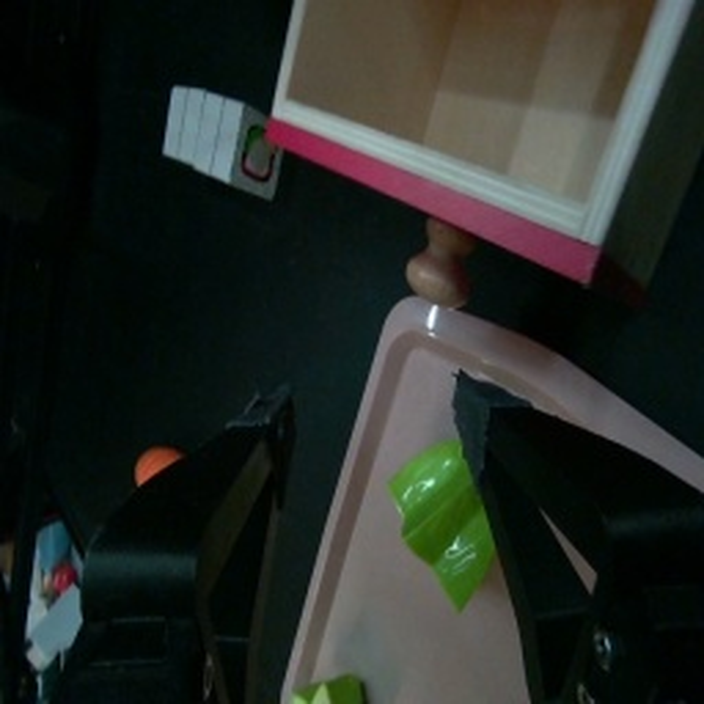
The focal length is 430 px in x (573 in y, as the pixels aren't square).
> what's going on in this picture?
a robot gripper's two black jaws hang over a pale pink tray with shiny green pieces in it, next to an open wooden drawer on a dark surface.
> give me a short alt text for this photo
black gripper jaws above a pink tray and an open wooden drawer.
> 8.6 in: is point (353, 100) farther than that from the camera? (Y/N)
N
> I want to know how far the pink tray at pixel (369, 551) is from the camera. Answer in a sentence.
Along the camera's viewing axis, the pink tray at pixel (369, 551) is 9.1 in out.
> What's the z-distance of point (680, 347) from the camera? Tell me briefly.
In camera coordinates, point (680, 347) has a depth of 5.8 in.
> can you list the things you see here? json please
["black gripper jaws", "open drawer with a pinkish-red edge", "wooden knob", "pale pink tray", "shiny green piece", "another green object at the bottom edge", "white ridged block", "orange round object", "cluster of colorful items at the left edge"]
